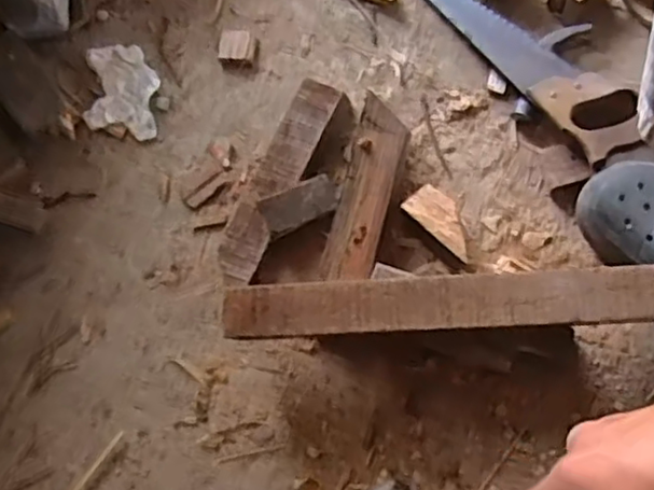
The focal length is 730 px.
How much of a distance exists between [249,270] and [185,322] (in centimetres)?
9.4

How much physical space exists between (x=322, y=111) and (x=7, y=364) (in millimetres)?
438

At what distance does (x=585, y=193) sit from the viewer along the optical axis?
70.2 cm

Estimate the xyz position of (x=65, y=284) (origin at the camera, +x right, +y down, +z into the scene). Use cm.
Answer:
(-28.3, 4.3, 86.4)

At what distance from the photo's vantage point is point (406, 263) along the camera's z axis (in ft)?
2.56

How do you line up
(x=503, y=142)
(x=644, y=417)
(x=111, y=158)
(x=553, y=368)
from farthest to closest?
(x=111, y=158)
(x=503, y=142)
(x=553, y=368)
(x=644, y=417)

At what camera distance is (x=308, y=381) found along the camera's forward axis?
78.6cm

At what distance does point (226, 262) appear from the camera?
81.4cm

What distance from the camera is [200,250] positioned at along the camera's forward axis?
0.84m

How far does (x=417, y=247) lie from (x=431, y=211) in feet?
0.16

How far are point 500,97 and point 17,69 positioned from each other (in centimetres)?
56.7

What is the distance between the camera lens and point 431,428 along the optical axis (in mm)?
737

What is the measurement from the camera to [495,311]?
2.106 ft

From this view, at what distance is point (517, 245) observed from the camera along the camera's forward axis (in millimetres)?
750

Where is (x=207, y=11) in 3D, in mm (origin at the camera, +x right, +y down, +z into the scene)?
(-142, -287, 915)

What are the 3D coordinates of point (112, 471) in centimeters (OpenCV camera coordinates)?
(-21.5, 23.3, 80.4)

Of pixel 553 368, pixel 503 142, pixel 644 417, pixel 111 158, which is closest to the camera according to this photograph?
pixel 644 417

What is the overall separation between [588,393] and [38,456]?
1.892 feet

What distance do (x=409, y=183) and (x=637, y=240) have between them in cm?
25.4

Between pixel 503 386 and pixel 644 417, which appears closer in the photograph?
pixel 644 417

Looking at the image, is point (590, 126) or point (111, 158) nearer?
point (590, 126)

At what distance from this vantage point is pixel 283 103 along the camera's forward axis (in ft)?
2.83

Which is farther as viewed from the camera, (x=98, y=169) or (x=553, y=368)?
(x=98, y=169)
